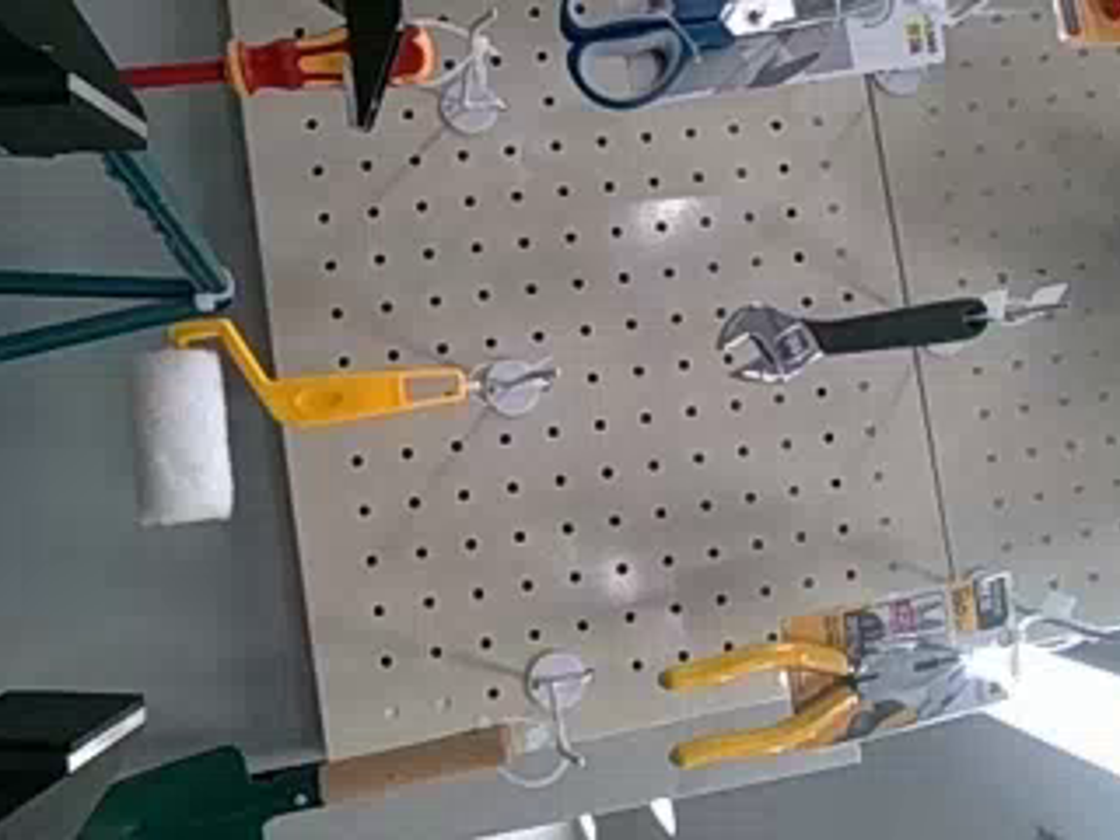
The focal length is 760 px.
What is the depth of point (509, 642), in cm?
44.2
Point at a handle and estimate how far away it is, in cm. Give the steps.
Pixel: (365, 778)
Edge pixels: (324, 787), (508, 744)
Apparent size = √((508 - 324)² + (787 - 744)²) = 189 px
True size ≈ 8.5 cm
Depth = focal length × true size / apparent size = 760 × 8.5 / 189 = 34.2 cm
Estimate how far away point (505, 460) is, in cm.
44.9
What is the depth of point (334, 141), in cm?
45.0
